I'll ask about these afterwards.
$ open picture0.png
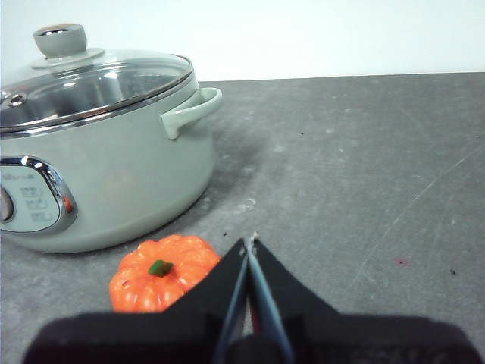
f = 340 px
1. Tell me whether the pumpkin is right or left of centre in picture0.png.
left
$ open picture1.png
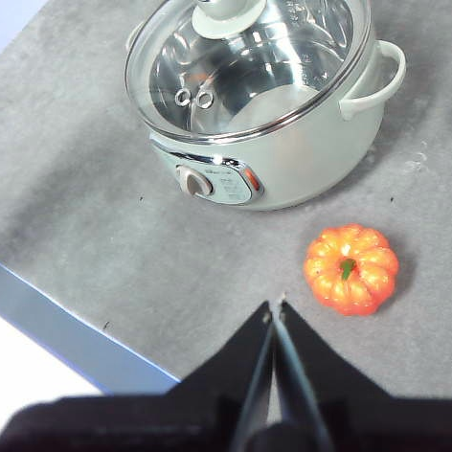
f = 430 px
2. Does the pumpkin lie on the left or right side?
right
